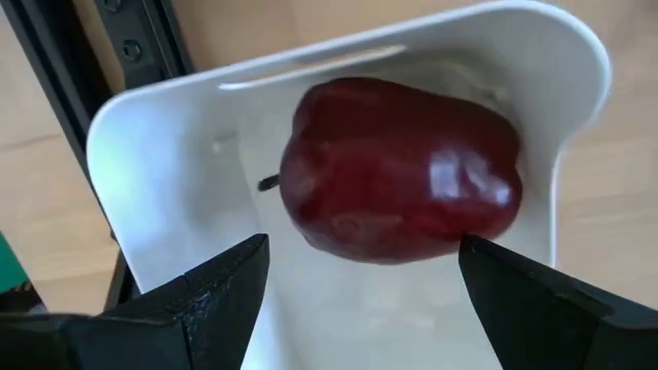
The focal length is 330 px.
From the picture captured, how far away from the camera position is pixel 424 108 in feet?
0.32

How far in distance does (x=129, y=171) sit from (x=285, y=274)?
0.11 m

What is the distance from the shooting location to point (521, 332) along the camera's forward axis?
0.250 ft

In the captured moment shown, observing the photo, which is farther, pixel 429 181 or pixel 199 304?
pixel 429 181

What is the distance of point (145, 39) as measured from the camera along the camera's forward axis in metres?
0.15

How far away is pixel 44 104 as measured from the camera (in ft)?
0.63

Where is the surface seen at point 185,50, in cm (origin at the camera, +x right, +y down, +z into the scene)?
(-7.3, -6.8, 16.4)

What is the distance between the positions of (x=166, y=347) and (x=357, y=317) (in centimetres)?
15.8

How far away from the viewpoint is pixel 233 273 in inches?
3.06

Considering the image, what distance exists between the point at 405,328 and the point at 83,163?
0.20 meters

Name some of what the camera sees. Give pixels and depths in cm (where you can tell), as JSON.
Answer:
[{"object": "white tray", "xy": [185, 154]}, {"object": "small red fruit", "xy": [400, 169], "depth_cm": 9.3}]

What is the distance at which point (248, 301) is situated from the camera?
87 mm

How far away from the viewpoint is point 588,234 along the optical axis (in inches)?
6.15

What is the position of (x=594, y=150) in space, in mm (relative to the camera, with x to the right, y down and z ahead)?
(115, -17, 144)

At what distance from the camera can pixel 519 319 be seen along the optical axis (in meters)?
0.08

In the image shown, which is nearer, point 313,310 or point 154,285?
point 154,285

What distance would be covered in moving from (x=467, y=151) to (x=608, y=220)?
109 millimetres

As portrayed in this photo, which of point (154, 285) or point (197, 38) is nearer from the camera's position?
point (154, 285)
